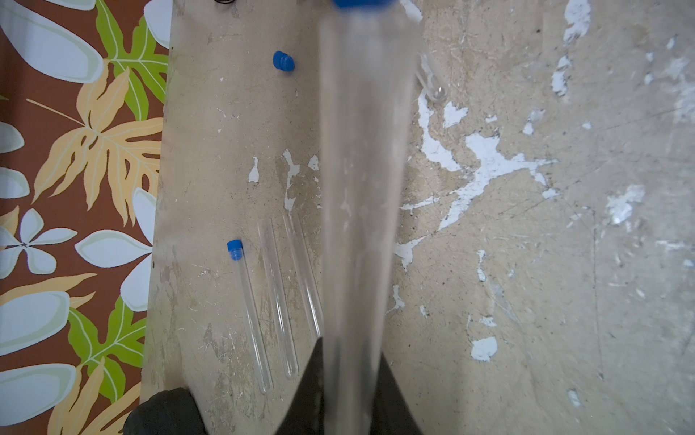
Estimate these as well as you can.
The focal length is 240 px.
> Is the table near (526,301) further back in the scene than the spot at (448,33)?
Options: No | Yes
No
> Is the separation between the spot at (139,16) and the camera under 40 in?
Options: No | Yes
Yes
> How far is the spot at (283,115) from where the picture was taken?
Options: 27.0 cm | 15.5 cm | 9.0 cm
27.0 cm
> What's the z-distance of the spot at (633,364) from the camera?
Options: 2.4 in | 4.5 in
4.5 in
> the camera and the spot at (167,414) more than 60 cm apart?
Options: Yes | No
No
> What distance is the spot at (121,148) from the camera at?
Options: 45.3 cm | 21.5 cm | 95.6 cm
45.3 cm
